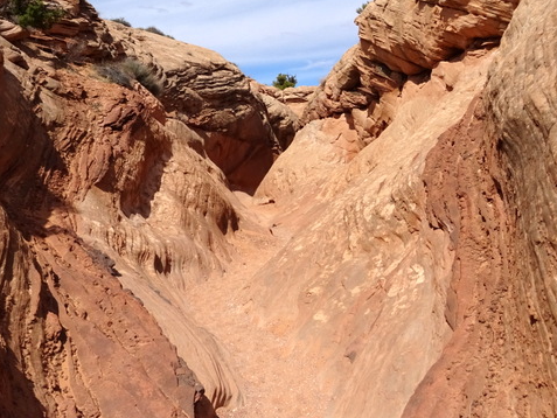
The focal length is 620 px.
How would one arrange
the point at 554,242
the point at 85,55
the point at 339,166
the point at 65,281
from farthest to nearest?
the point at 339,166, the point at 85,55, the point at 65,281, the point at 554,242

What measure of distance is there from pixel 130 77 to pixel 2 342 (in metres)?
11.5

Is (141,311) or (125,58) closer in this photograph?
(141,311)

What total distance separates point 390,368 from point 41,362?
13.6 ft

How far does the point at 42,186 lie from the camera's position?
35.9ft

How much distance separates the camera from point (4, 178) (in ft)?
33.7

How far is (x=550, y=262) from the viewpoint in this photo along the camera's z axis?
17.6 ft

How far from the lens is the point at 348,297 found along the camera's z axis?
9.81 m

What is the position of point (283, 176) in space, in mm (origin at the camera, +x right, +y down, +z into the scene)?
(166, -1212, 23144)

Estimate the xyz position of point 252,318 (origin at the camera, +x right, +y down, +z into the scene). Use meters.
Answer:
(-0.47, 1.96, 11.22)

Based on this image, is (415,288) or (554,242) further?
(415,288)

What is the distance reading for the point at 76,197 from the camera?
1142 centimetres

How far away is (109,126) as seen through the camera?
13.1m

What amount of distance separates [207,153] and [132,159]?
9975 mm

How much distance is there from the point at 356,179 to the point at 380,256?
5.65 metres

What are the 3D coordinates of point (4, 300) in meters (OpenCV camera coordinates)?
(-3.01, 1.00, 6.75)

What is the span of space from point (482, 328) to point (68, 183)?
8024 mm

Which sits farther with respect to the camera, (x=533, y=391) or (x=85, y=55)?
(x=85, y=55)

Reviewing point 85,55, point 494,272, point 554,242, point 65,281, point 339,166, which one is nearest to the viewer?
point 554,242

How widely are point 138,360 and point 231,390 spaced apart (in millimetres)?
1843

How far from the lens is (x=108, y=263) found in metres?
9.69

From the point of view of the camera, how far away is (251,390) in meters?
9.26

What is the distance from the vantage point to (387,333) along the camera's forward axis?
8.39 m
